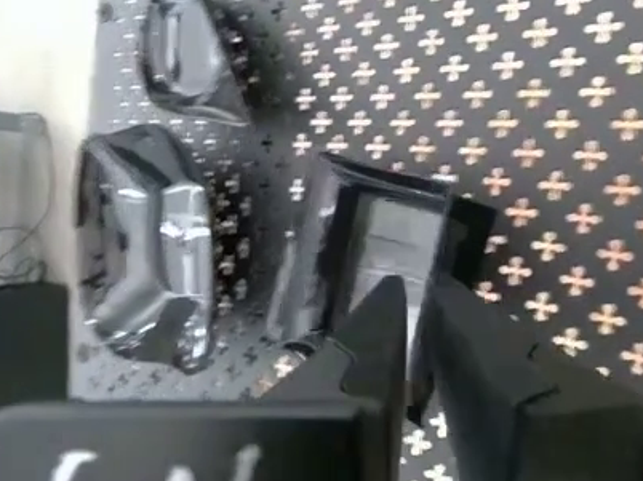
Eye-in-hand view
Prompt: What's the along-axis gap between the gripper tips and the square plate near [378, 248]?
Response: 4.6 centimetres.

